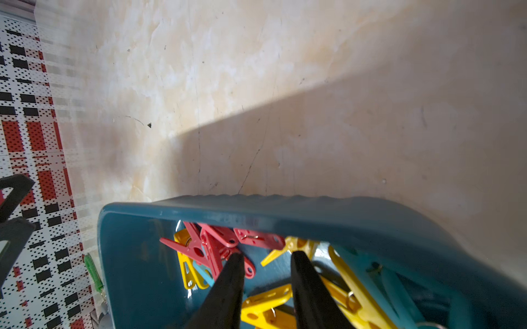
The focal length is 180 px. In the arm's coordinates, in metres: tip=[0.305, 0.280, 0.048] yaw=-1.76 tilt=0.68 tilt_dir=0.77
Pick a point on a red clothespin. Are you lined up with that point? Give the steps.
Red clothespin: pixel (268, 243)
Where the gripper would land if lowered vertically: (288, 244)
Gap right in the picture ≈ -0.014 m
Gap up in the picture ≈ -0.002 m
Picture right, in the arm's axes = (cos(yaw), sin(yaw)) = (cos(-1.76), sin(-1.76)) = (-0.188, -0.982)
Picture up, in the arm's axes = (-sin(yaw), cos(yaw)) = (0.982, -0.188)
Move = gap right × picture right + gap up × picture up = -0.014 × (-0.188, -0.982) + (-0.002) × (0.982, -0.188) = (0.001, 0.014) m
Goal = tip + move = (0.305, 0.280) + (0.001, 0.014) = (0.306, 0.294) m
Length of the move = √(0.001² + 0.014²) = 0.014 m
Lined up (within 0.02 m)? 0.014 < 0.02, so yes
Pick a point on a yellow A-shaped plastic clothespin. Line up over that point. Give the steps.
Yellow A-shaped plastic clothespin: pixel (260, 314)
Where the gripper would land if lowered vertically: (288, 244)
Gap right in the picture ≈ -0.021 m
Gap up in the picture ≈ -0.056 m
Picture right, in the arm's axes = (cos(yaw), sin(yaw)) = (cos(-1.76), sin(-1.76)) = (-0.188, -0.982)
Picture up, in the arm's axes = (-sin(yaw), cos(yaw)) = (0.982, -0.188)
Move = gap right × picture right + gap up × picture up = -0.021 × (-0.188, -0.982) + (-0.056) × (0.982, -0.188) = (-0.051, 0.031) m
Goal = tip + move = (0.305, 0.280) + (-0.051, 0.031) = (0.254, 0.311) m
Length of the move = √((-0.051)² + 0.031²) = 0.060 m
Lined up already (within 0.02 m)? 0.060 ≥ 0.02, so no
